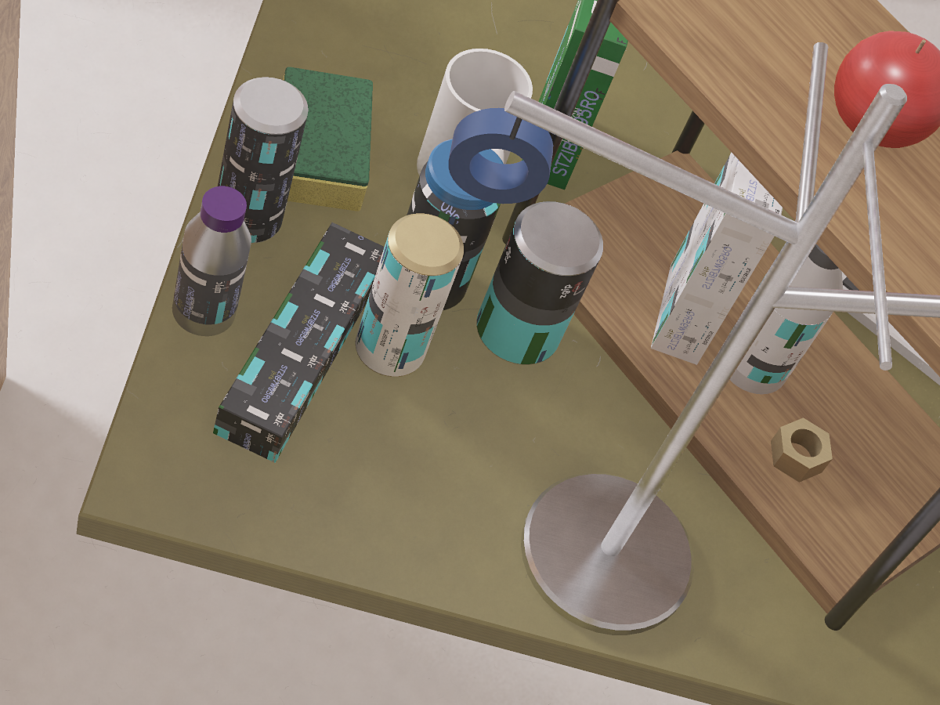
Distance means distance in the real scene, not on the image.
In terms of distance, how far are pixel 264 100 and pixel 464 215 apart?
16.2 centimetres

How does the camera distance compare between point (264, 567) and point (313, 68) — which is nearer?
point (264, 567)

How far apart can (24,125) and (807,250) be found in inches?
69.64

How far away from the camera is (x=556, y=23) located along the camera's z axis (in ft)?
5.104

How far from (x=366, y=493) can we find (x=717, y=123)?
1.155 feet

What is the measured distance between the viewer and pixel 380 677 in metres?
2.155

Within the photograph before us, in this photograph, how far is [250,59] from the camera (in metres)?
1.446

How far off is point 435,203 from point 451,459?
0.184m

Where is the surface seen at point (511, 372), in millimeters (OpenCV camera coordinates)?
(31, 15, 1329)

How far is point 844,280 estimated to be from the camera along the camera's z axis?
1.438m

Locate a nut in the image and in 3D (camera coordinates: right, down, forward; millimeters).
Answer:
(806, 439), at (252, 65, 1325)

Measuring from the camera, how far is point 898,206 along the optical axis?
3.735 feet

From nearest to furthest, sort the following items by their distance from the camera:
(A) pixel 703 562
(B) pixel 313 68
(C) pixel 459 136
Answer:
(C) pixel 459 136
(A) pixel 703 562
(B) pixel 313 68

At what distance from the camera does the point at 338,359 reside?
129.9 centimetres

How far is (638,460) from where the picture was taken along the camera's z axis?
51.62 inches

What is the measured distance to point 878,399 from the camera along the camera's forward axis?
1375 millimetres

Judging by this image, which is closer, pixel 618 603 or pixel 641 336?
pixel 618 603

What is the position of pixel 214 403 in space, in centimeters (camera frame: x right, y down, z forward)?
(-18.1, 3.6, 125.3)
